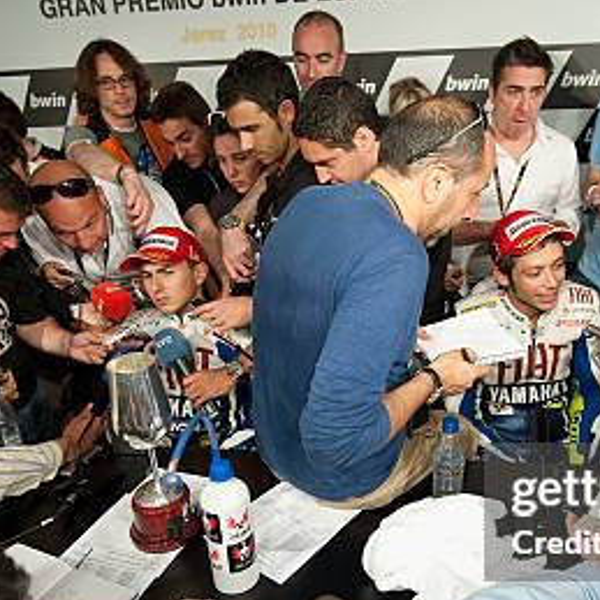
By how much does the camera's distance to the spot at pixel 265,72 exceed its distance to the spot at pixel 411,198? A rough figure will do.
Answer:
61 cm
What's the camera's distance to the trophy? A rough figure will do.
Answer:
124 cm
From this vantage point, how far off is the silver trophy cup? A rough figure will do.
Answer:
124 cm
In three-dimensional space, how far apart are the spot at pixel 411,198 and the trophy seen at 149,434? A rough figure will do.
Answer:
60 cm
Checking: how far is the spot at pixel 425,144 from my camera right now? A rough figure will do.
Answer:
111 cm
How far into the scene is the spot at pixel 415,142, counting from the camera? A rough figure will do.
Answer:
112 cm
